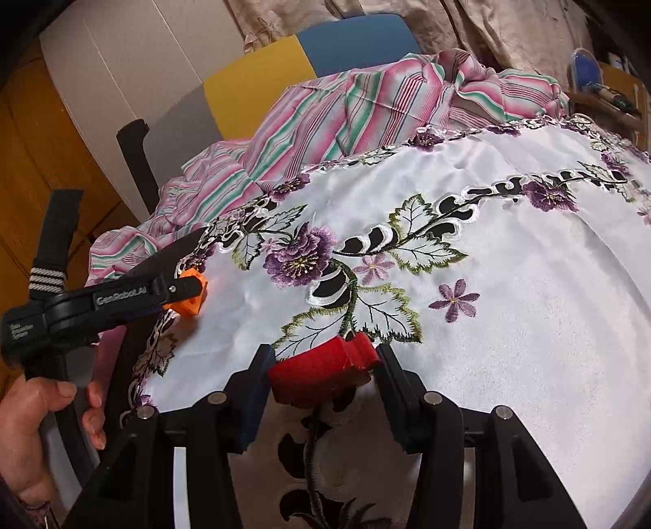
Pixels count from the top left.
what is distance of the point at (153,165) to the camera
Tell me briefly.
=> Looks like 30.4 inches.
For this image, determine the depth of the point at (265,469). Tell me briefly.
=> Estimated at 3.8 inches.
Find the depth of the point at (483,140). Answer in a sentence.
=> The depth is 9.0 inches.
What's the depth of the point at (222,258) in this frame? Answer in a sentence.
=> I'd say 9.7 inches.
